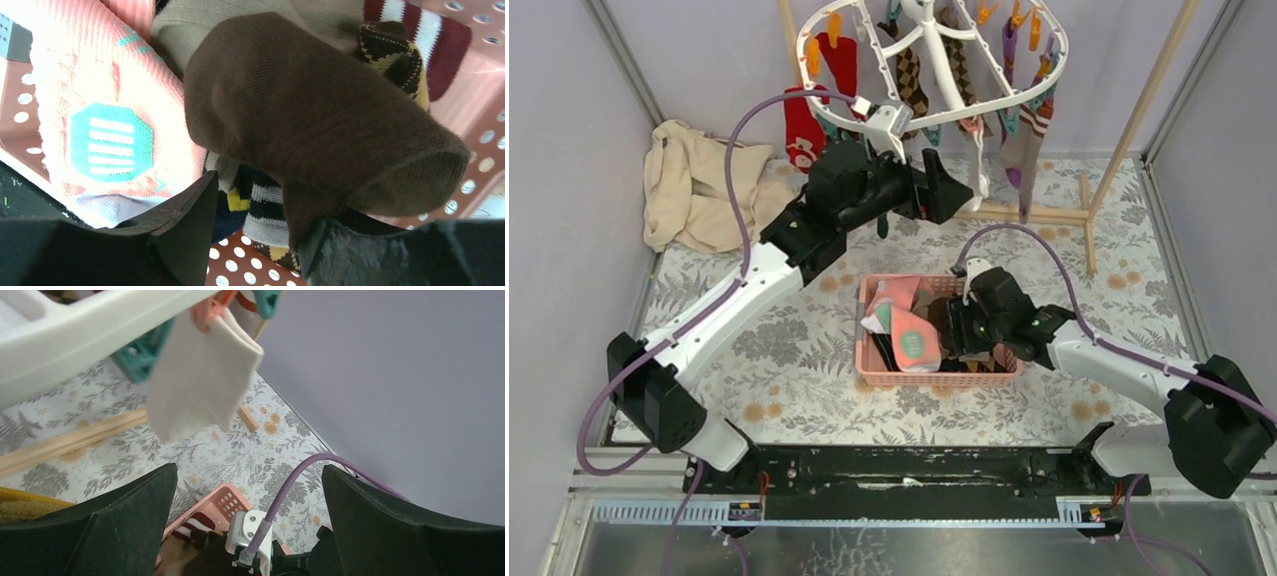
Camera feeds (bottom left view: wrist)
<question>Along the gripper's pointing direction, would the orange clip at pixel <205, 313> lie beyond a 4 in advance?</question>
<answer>no</answer>
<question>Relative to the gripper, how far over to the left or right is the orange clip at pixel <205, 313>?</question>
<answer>left: 1.1 in</answer>
